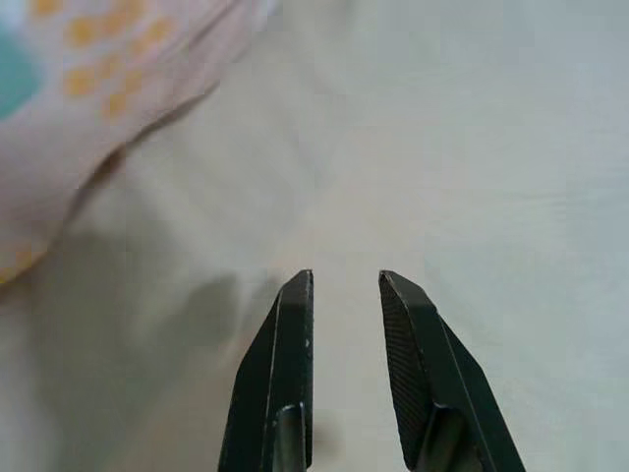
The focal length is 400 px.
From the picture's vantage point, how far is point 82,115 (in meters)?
0.12

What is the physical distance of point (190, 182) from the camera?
176mm

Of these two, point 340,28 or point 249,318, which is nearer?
point 249,318

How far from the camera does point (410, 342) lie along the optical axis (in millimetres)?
79

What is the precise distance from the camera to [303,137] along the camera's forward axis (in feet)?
0.69

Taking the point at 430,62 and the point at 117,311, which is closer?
the point at 117,311

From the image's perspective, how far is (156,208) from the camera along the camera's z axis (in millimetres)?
165

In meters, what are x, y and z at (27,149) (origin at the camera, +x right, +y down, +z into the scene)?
(-0.076, -0.022, 0.105)

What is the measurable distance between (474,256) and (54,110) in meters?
0.18

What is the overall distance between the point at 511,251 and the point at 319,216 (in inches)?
4.14

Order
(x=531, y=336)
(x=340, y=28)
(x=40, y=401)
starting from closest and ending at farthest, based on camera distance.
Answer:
(x=40, y=401)
(x=531, y=336)
(x=340, y=28)

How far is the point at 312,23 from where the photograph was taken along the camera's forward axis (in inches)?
10.07

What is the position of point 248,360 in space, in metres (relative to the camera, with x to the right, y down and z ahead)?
(-0.012, 0.024, 0.073)

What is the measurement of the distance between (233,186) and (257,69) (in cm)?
7.9

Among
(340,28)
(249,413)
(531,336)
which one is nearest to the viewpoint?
(249,413)

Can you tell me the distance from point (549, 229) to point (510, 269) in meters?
0.05

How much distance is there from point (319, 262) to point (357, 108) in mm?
108

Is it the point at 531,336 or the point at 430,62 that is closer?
the point at 531,336

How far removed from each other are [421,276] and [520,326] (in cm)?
5.2

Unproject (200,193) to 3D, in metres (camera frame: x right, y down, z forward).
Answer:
(-0.050, -0.017, 0.175)

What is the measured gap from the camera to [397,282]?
0.320 ft

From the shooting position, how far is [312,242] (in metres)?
0.18

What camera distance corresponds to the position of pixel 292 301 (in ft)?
0.28
